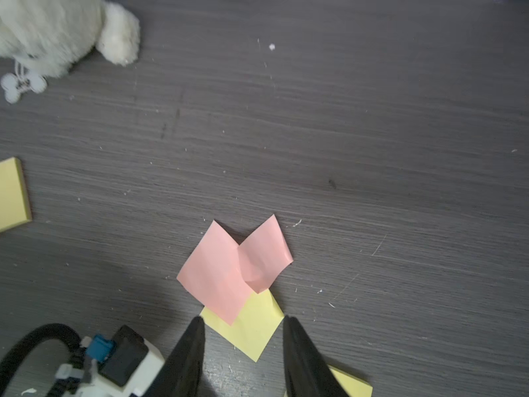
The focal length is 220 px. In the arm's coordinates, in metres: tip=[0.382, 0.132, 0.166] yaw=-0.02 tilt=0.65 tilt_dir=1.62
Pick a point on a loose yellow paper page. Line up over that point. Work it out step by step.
Loose yellow paper page: at (251, 332)
Going straight down, the gripper lands at: (256, 281)
Offset right in the image ≈ -0.006 m
Offset up in the image ≈ -0.053 m
Image right, in the arm's axes = (cos(yaw), sin(yaw)) = (cos(-0.02), sin(-0.02)) = (1.000, -0.020)
Image up, in the arm's axes = (-sin(yaw), cos(yaw)) = (0.020, 1.000)
Move = offset right · image right + offset up · image up = -0.006 · (1.000, -0.020) + (-0.053) · (0.020, 1.000) = (-0.007, -0.053) m
Target = tip + move = (0.382, 0.132) + (-0.007, -0.053) = (0.375, 0.079) m
Distance to move = √((-0.007)² + (-0.053)²) = 0.053 m
Lined up already (within 0.02 m)? 0.053 ≥ 0.02, so no
